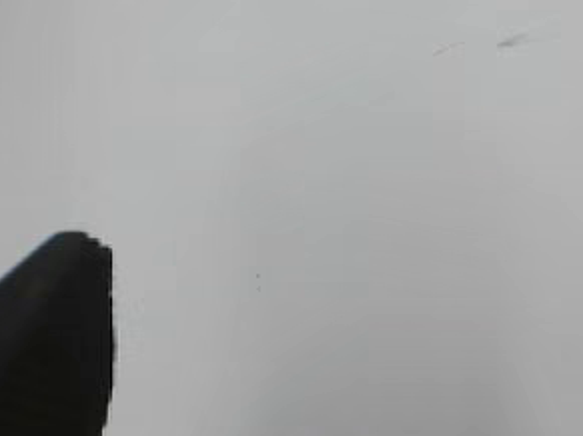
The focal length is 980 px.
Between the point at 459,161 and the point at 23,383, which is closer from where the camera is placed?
the point at 23,383

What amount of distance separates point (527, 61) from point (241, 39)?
0.387 feet

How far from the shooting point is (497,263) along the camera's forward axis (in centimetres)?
35.6

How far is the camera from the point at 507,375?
1.112 feet

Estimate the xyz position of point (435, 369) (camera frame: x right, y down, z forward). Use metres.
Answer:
(0.049, 0.051, 0.340)

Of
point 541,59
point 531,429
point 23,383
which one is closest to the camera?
point 23,383

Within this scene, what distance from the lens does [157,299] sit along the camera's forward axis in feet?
1.151

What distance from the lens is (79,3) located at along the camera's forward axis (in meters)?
0.406

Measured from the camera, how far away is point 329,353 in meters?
0.342

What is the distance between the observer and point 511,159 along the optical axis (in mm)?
374

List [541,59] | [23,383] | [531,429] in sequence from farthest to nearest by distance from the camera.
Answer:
[541,59] > [531,429] > [23,383]

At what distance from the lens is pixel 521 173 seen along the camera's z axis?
37.1 cm

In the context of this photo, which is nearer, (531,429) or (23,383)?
(23,383)

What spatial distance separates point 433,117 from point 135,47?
12.3 centimetres

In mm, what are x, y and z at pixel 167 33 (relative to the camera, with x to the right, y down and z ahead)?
(-51, -75, 399)

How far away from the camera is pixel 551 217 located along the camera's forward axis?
1.193 ft

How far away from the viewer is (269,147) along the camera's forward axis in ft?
1.236

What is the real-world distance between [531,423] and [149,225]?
0.491ft

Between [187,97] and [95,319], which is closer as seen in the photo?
[95,319]

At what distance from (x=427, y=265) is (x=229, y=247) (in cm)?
7.2

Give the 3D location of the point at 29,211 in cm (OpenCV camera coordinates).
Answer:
(-9.4, -0.3, 36.5)

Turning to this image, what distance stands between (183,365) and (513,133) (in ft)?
0.499

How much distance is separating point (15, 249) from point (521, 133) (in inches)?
7.58
